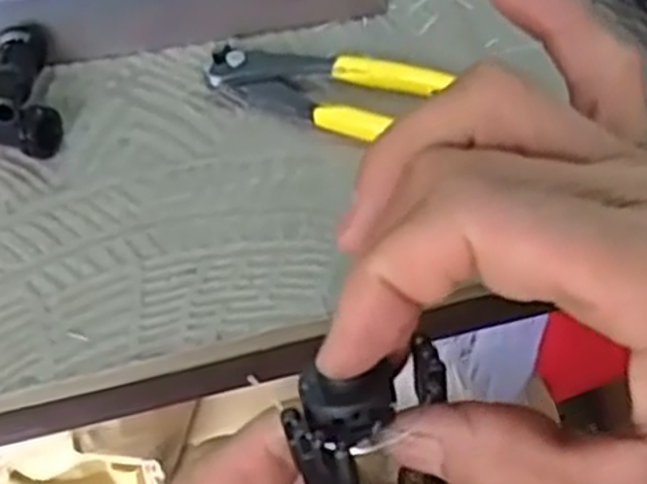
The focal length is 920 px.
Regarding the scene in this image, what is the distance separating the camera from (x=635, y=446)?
0.163 m

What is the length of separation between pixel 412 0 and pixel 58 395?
27.7 centimetres

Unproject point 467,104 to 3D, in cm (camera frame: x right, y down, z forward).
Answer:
(2.9, -2.7, 18.3)

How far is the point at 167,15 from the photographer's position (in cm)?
48.5

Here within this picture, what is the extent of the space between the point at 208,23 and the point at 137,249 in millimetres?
144

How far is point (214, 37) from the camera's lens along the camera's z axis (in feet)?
1.598

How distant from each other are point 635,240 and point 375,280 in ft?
0.147

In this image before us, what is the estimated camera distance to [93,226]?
41.5 cm

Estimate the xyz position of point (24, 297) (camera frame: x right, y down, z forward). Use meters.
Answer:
(-0.127, 0.024, 0.396)

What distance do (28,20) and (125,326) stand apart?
0.613 feet

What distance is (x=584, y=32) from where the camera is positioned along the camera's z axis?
19.9cm

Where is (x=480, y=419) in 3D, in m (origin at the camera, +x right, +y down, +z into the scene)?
(0.030, 0.034, 0.173)

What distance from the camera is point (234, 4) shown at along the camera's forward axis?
486 mm

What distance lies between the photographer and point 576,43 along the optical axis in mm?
199

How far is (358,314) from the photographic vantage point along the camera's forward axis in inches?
6.61

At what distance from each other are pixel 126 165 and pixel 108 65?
7.3cm

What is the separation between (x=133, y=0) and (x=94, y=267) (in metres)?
0.156

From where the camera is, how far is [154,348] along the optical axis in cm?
37.9

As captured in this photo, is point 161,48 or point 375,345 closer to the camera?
point 375,345
